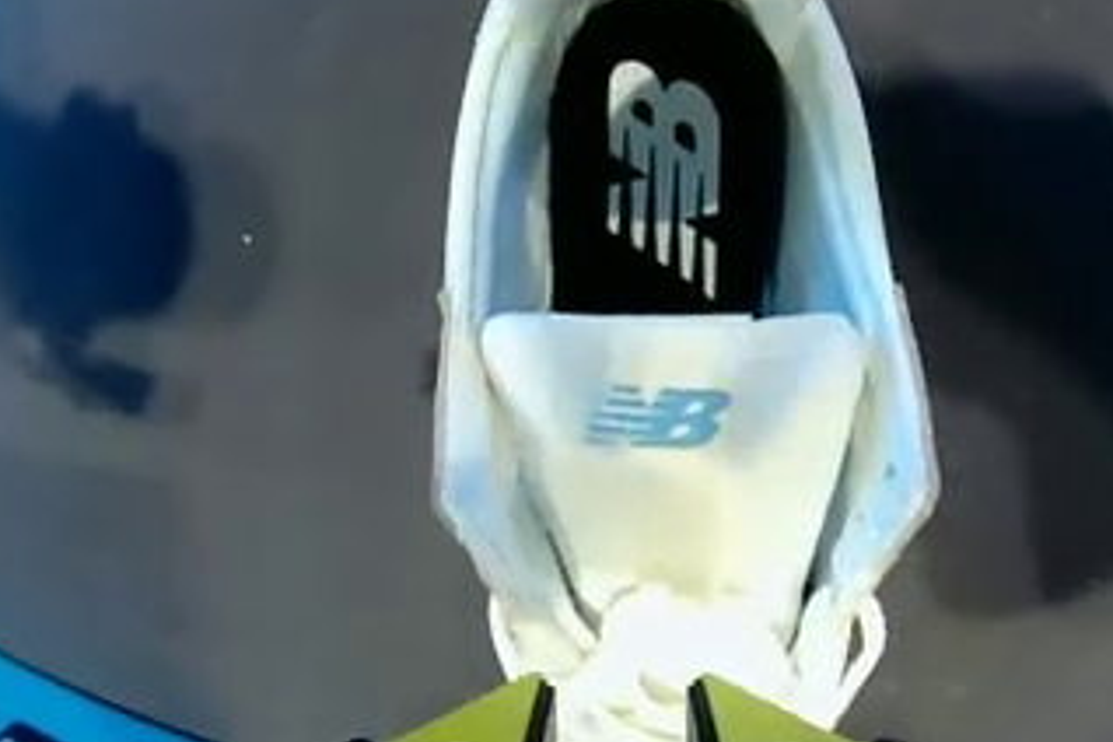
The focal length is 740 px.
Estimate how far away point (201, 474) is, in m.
0.266
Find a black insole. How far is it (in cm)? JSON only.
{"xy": [673, 169], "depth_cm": 17.9}
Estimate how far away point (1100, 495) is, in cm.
22.5
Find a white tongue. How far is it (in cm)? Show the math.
Pixel: (680, 446)
Opposite edges: (526, 477), (834, 477)
Span in the image = 834 − 526 = 308 px
Real span ≈ 6.0 cm
Depth = focal length × real span ÷ span in the image = 740 × 6.0 ÷ 308 = 14.4 cm
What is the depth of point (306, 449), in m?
0.257
